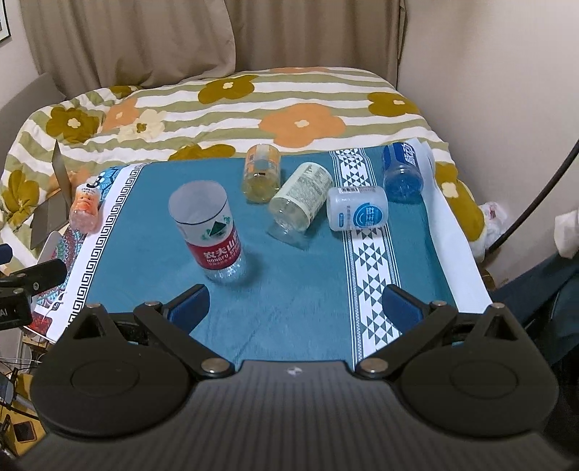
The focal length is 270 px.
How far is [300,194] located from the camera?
0.338 metres

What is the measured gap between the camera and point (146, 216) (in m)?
0.406

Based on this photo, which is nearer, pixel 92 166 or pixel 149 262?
pixel 149 262

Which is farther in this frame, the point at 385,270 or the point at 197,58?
the point at 197,58

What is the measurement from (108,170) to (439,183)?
757mm

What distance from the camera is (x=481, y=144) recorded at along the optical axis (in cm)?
72.4

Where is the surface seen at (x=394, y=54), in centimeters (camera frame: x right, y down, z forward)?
(53.7, -88.8, 115.8)

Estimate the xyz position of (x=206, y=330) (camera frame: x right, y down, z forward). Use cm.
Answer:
(-10.2, 12.7, 28.9)

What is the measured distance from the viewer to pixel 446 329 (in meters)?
0.071

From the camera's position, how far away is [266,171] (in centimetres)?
37.6

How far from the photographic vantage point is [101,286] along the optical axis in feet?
1.063

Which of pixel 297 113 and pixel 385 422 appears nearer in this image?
pixel 385 422

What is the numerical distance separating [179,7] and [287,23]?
564mm

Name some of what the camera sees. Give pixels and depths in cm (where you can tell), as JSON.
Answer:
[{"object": "orange cup", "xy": [84, 210], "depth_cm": 35.8}, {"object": "flowered quilt", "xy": [290, 101], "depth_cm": 95.3}, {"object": "black cable", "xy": [539, 200]}, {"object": "teal cloth", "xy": [307, 290], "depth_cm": 32.0}]

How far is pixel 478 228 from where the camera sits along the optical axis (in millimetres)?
529

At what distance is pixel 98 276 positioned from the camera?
1.097ft

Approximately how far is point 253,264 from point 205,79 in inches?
46.71

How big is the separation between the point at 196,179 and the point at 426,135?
68.5cm
